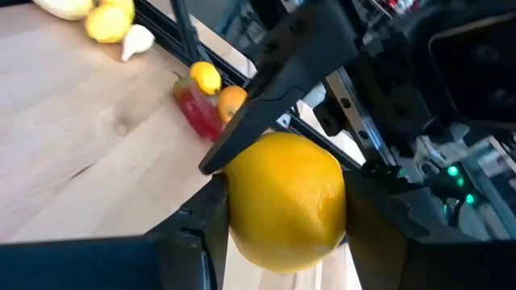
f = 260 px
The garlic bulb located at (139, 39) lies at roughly 41 cm from the camera.
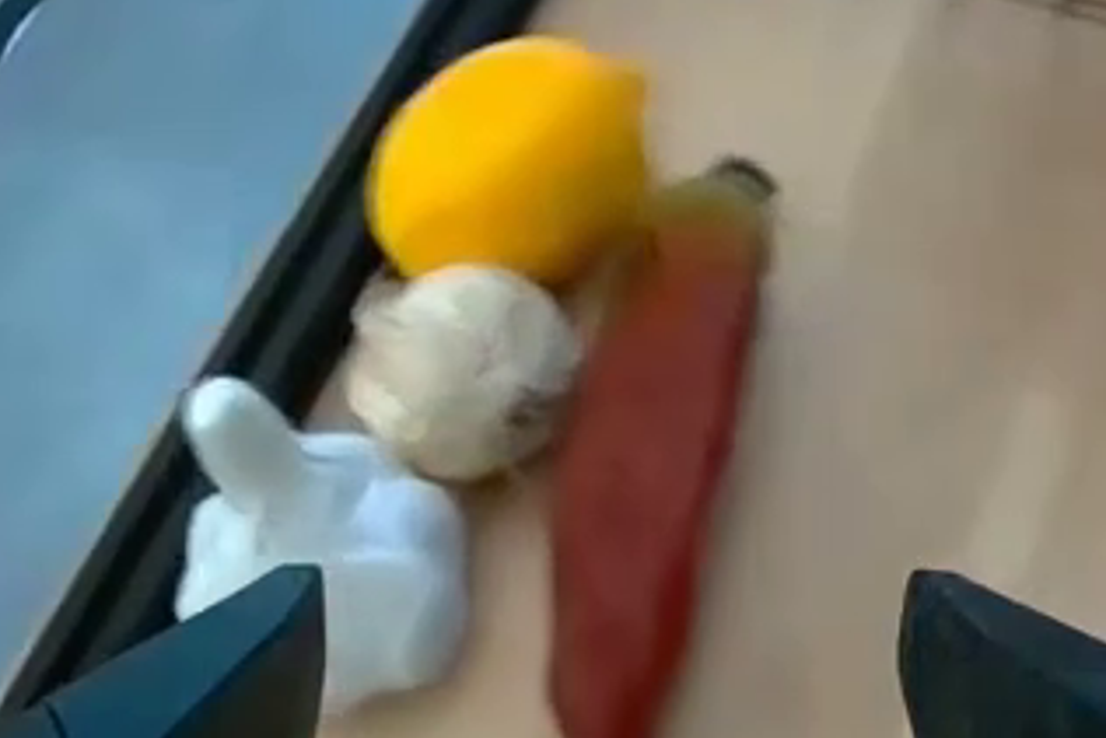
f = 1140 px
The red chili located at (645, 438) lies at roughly 22 cm from the camera.
